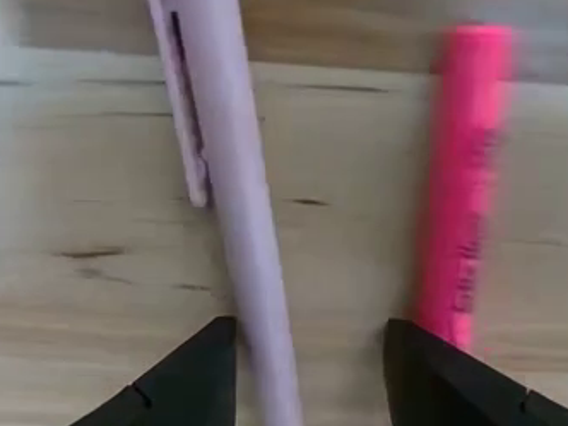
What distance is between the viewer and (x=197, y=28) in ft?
0.29

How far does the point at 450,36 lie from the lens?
9.2 centimetres

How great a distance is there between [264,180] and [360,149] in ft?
0.06

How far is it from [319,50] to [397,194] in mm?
29

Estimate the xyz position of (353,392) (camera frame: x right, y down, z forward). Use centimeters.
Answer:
(1.5, 3.9, 11.7)

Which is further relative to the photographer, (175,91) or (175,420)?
(175,91)

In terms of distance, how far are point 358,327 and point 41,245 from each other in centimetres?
6.4

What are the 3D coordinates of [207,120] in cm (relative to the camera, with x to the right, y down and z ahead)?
(-1.3, -1.5, 9.3)

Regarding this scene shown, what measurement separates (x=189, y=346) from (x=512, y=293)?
0.209 ft

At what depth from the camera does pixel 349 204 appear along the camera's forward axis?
0.10 m

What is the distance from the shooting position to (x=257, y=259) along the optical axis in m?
0.10

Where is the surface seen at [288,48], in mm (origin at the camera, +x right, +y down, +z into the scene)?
(1, -27, 93)

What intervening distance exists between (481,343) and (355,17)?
0.07m

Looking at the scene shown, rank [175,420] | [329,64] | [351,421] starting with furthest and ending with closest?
1. [351,421]
2. [329,64]
3. [175,420]

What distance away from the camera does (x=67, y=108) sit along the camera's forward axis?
0.314 feet

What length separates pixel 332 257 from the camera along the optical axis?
0.11m

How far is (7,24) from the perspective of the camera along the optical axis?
0.299ft

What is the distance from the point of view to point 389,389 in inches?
4.00

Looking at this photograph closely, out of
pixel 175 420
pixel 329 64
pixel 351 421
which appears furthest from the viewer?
pixel 351 421

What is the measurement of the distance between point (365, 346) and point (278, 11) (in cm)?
6.6

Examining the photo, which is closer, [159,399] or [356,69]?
[159,399]

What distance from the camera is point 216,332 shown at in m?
0.10
